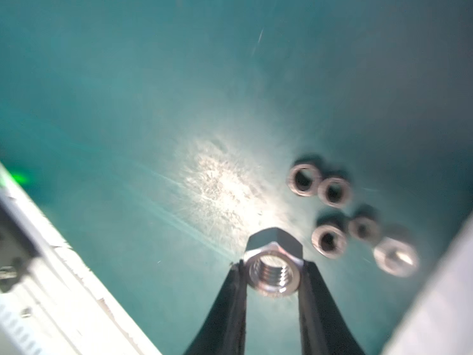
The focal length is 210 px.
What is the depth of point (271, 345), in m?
0.192
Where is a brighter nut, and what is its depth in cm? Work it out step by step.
Pixel: (282, 281)
Edge pixels: (244, 264), (302, 260)
Size in the image = sqrt((302 - 244)^2 + (264 - 260)^2) = 58 px
True size: about 2.4 cm
Distance from the camera = focal length * true size / size in the image = 210 * 2.4 / 58 = 8.7 cm
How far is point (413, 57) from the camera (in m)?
0.150
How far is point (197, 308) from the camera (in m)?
0.203
